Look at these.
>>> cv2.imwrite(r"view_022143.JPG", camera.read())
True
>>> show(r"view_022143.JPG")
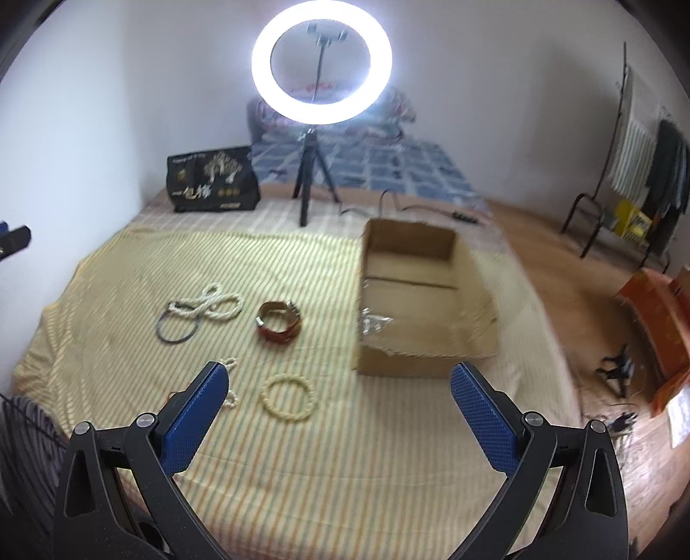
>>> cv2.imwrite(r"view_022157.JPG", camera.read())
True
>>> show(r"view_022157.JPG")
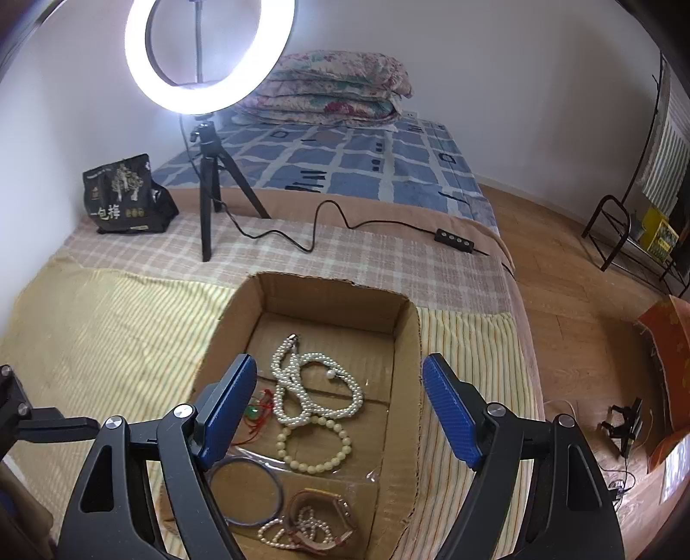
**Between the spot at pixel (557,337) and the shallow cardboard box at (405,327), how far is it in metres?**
0.817 m

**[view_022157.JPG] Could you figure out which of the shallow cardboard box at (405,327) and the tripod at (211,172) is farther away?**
the tripod

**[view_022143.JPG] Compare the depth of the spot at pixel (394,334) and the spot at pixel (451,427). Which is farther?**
the spot at pixel (394,334)

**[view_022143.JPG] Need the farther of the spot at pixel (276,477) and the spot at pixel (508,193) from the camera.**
the spot at pixel (508,193)

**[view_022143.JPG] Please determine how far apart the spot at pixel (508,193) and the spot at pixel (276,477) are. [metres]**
2.088 m

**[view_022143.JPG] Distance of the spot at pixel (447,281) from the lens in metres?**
0.416 m

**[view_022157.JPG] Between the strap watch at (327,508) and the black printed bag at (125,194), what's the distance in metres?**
0.563 m

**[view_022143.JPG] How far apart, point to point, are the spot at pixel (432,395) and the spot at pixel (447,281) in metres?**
0.207 m

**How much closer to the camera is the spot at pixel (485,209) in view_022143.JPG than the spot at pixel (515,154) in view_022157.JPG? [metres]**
0.469 m

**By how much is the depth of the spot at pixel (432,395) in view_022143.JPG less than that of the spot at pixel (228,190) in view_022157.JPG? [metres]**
0.220 m

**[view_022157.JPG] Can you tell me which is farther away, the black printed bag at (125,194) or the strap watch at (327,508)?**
the black printed bag

